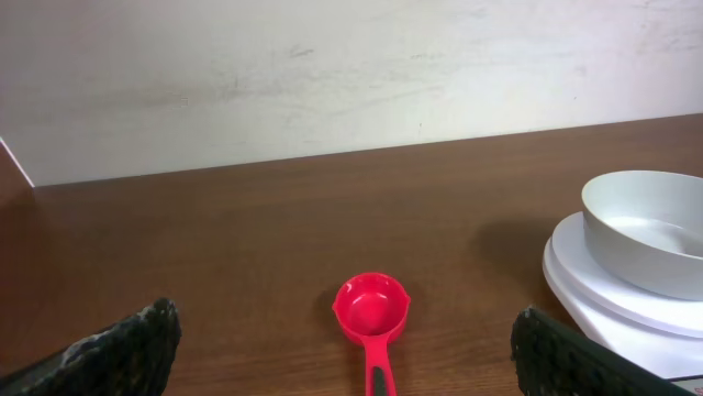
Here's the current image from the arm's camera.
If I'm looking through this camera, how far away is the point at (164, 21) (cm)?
About 51.7 cm.
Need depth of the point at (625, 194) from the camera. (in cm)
About 30.9 cm.
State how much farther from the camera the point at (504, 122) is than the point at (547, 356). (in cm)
About 53.3 cm.
